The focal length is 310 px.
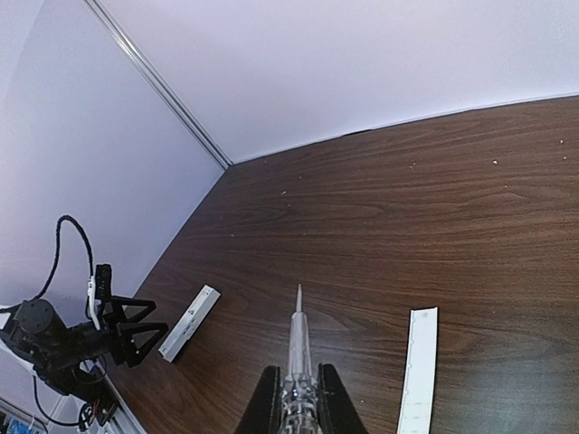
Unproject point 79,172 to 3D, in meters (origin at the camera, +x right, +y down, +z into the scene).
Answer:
(-0.569, -0.113, 0.673)

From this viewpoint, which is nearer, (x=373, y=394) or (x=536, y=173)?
(x=373, y=394)

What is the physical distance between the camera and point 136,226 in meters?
0.79

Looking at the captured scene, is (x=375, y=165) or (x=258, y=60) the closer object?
(x=375, y=165)

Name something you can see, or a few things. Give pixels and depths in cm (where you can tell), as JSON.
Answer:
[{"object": "cover strip", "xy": [418, 371], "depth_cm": 25.1}, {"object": "slim screwdriver", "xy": [297, 339]}]

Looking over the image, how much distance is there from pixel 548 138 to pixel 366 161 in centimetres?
32.6

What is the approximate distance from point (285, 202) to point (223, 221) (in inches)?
7.40

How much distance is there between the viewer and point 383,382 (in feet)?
0.87

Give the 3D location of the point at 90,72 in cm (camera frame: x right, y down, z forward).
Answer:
(-58.5, -41.0, 68.5)

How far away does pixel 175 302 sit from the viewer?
0.58 meters

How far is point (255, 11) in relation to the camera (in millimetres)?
553

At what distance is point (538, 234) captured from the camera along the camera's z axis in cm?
26.4

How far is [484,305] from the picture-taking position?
258 millimetres

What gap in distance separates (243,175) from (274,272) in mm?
430

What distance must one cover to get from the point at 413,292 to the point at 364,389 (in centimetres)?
12.0

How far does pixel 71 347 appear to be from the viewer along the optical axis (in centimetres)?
32.9

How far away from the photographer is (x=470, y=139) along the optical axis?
16.97 inches

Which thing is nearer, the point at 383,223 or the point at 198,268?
the point at 383,223
